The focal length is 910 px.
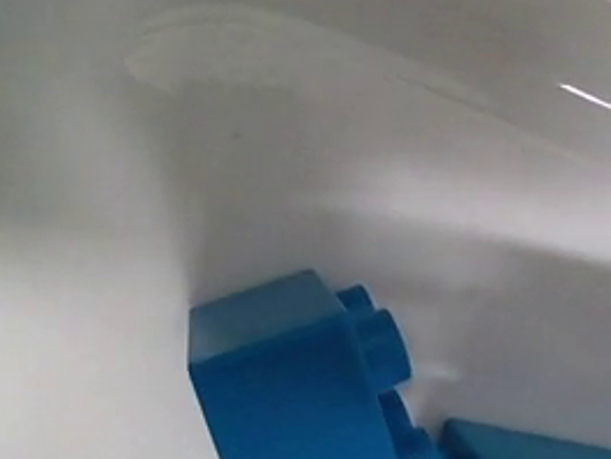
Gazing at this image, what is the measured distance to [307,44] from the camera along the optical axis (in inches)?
4.97

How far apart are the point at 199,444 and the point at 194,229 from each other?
0.104ft

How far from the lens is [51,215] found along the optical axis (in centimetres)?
12.7

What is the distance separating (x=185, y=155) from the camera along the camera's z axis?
5.03 inches

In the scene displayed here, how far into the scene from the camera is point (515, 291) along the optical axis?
136 millimetres

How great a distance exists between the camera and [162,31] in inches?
4.84

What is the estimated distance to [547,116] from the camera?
0.130 m

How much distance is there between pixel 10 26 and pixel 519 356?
0.283 feet

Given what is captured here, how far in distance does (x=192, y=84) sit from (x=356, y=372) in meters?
0.047

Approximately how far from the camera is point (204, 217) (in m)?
0.129

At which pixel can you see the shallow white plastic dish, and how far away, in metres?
[79,17], 0.120 metres

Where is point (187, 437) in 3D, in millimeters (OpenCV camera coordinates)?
(-17, 30, 133)

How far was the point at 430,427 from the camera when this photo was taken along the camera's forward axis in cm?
13.7

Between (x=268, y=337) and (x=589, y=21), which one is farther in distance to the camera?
(x=589, y=21)

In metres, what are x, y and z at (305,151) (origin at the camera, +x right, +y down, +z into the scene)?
(0.000, -0.011, 0.130)

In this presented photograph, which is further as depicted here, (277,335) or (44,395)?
(44,395)

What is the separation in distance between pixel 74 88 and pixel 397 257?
5.1 cm
